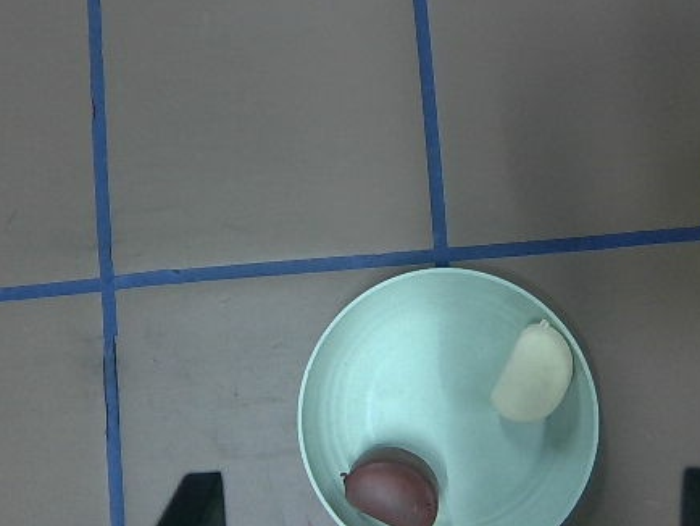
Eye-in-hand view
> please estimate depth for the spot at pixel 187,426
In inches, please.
I'd say 21.5 in.
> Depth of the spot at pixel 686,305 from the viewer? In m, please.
It's about 0.512 m away.
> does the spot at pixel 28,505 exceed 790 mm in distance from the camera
No.
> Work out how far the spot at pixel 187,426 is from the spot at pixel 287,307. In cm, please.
The distance is about 11.0 cm.
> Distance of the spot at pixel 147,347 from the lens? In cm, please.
It's about 54.9 cm away.
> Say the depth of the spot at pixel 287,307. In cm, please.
Looks like 54.0 cm.
